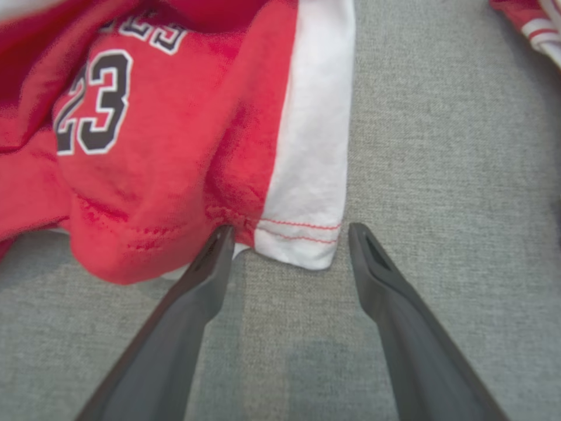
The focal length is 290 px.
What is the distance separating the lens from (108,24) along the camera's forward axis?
83 millimetres

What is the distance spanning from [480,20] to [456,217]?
125 millimetres

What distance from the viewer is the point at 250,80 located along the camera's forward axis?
74mm

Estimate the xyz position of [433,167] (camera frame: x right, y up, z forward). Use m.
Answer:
(0.065, 0.018, 0.122)

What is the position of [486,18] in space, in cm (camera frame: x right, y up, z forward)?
(11.6, 10.9, 15.6)

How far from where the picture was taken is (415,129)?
0.128 m

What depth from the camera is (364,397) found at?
3.84 inches

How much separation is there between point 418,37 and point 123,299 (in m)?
0.188

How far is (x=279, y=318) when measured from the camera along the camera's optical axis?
0.104 meters

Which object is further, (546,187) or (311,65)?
(546,187)

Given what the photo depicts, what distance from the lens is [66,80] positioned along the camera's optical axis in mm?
92

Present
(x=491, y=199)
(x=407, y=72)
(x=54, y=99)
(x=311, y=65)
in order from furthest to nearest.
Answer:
(x=407, y=72) > (x=491, y=199) > (x=54, y=99) > (x=311, y=65)

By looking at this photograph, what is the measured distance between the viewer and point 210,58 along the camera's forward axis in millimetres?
79

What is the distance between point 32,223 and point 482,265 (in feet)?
0.520

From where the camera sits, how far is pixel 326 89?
73 millimetres

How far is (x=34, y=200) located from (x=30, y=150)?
22mm

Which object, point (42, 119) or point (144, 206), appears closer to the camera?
point (144, 206)

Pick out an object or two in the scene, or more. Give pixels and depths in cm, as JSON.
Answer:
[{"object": "garment", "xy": [152, 163], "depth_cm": 7.4}]
